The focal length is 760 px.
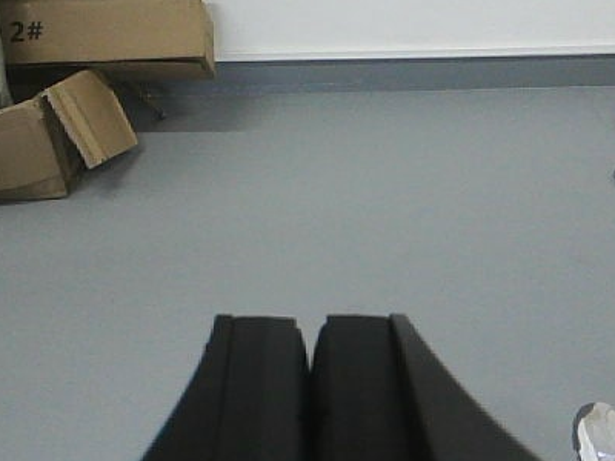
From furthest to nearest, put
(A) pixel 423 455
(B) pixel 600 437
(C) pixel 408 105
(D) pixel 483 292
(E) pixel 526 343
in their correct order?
(C) pixel 408 105
(D) pixel 483 292
(E) pixel 526 343
(B) pixel 600 437
(A) pixel 423 455

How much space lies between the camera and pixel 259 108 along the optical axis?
2.189 meters

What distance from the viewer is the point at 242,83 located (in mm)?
2238

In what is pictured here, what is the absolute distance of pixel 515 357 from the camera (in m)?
1.373

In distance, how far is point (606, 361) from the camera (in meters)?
1.362

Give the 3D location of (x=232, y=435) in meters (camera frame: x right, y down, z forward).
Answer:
(-0.009, 0.026, 0.100)

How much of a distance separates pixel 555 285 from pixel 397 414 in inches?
59.22

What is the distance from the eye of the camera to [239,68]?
2.210m

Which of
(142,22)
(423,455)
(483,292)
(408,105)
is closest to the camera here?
(423,455)

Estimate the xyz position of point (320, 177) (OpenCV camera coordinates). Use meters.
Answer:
(0.032, -0.131, 1.873)

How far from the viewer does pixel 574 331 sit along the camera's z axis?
1.423 meters

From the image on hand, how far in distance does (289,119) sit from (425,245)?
66.5cm

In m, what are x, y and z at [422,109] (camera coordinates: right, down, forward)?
(0.327, -0.344, 2.156)

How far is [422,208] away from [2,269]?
91.7 cm

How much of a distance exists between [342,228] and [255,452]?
5.265 ft

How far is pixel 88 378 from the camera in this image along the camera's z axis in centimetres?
135.5

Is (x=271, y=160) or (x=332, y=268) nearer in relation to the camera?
(x=332, y=268)

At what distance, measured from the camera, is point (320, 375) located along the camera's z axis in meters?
0.117

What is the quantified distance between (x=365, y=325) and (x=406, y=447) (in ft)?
0.122

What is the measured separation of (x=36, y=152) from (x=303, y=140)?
2.214 ft

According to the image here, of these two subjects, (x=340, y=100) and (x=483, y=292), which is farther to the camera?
(x=340, y=100)

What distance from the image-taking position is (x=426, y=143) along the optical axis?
199.4cm

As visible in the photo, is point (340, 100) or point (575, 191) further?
point (340, 100)
